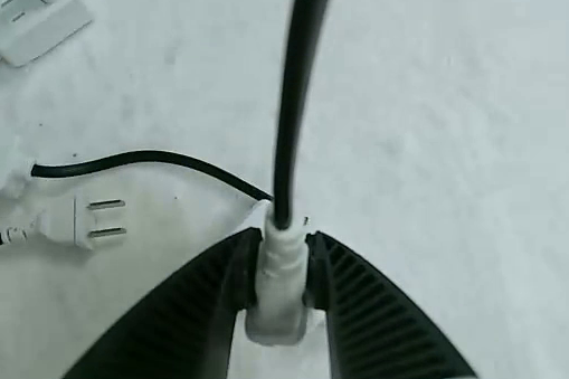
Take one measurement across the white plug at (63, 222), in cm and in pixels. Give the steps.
Real size ~ 2.2 cm
Opposite edges: (62, 244), (66, 196)
Size in the image = sqrt((66 - 62)**2 + (244 - 196)**2) = 48 px
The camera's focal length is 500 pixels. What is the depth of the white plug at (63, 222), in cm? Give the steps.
Depth = focal length * real size / size in the image = 500 * 2.2 / 48 = 22.9 cm
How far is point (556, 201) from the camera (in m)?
0.209
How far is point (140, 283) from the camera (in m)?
0.213
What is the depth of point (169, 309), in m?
0.100
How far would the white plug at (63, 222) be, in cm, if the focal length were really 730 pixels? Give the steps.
Depth = focal length * real size / size in the image = 730 * 2.2 / 48 = 33.5 cm
